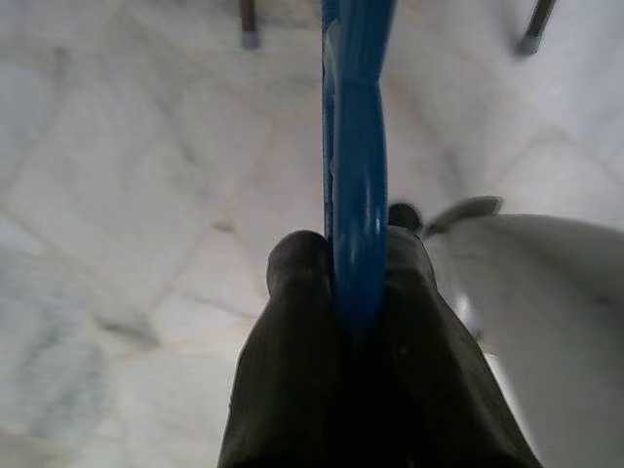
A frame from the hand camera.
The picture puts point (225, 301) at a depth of 25.4 inches.
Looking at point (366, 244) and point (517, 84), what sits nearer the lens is point (366, 244).
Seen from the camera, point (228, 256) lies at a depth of 25.0 inches.
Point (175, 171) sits 24.0 inches from the camera.
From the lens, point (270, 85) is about 22.8 inches away.
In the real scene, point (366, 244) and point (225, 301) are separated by 24.0 inches, point to point.
